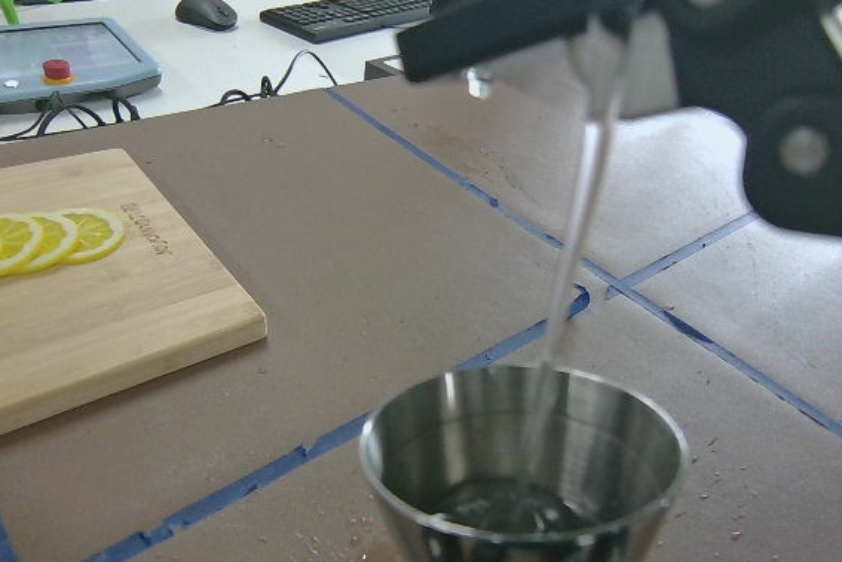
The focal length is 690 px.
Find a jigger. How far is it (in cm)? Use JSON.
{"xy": [446, 436], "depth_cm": 21.9}
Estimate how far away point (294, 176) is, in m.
0.572
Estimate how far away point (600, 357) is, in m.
0.439
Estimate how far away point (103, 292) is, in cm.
39.9
